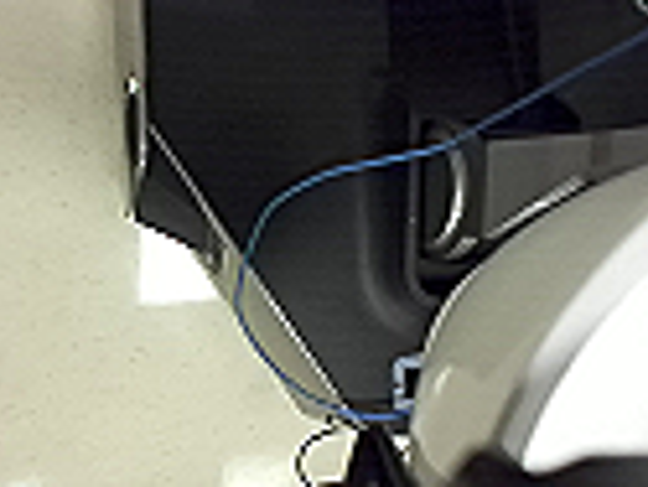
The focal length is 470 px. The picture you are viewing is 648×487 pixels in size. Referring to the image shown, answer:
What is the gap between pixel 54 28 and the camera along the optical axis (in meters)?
0.622

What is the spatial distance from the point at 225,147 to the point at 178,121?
0.043 metres

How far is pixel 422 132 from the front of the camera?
406 mm

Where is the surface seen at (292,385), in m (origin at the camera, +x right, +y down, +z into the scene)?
(-0.029, 0.132, 0.435)

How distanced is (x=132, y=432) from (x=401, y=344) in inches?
19.72

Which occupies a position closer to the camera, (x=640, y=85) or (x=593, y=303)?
(x=593, y=303)

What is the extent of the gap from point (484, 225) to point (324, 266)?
0.141 metres

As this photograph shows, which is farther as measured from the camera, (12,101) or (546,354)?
(12,101)

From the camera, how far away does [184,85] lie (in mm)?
393

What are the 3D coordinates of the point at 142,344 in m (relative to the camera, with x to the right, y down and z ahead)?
(-0.274, 0.153, 0.711)

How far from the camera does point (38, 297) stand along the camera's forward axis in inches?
26.00

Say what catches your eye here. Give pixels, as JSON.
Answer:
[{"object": "round white bowl", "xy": [619, 339]}]

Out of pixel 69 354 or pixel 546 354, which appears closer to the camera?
pixel 546 354

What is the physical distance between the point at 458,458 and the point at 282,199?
0.837 feet

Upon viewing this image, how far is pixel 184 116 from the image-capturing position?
1.285 feet

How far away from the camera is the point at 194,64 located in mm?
396

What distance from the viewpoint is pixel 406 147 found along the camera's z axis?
0.410 meters

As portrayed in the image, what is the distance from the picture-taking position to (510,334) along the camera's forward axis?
211mm
